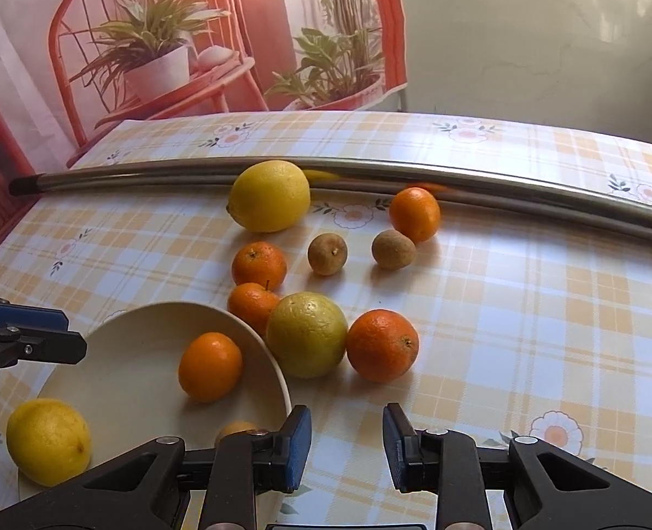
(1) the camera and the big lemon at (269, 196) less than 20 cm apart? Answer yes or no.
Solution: no
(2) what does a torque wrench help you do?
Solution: it helps you tighten a bolt or nut to a specific amount of torque.
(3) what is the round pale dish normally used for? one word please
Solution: eating
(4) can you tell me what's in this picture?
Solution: a black gripper is over a table with a checked, flowery cloth, where citrus fruits and a couple of small brown fruits sit on and around a pale plate, with a metal bar behind them.
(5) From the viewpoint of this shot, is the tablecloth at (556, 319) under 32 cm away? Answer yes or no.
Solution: yes
